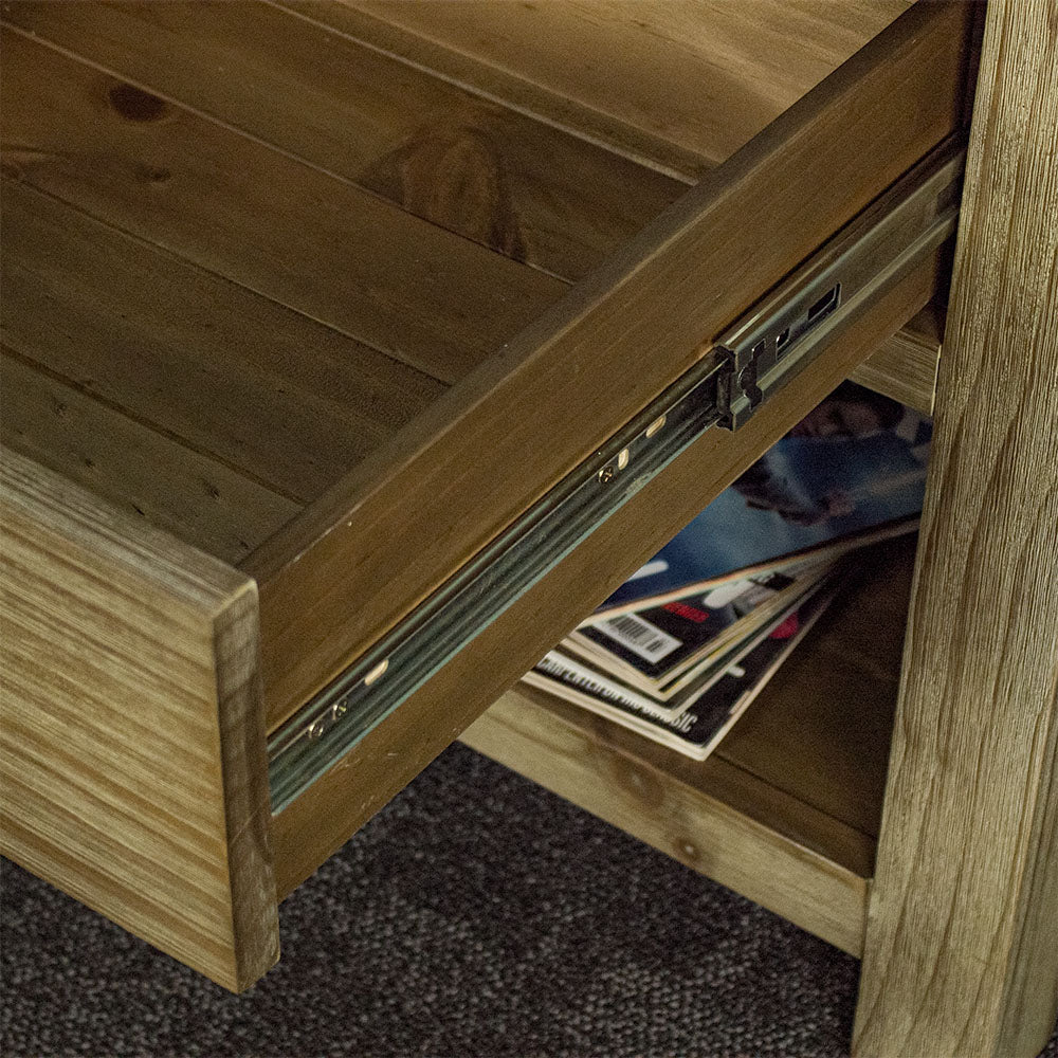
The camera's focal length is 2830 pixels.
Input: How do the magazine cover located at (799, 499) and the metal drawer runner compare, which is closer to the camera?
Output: The metal drawer runner
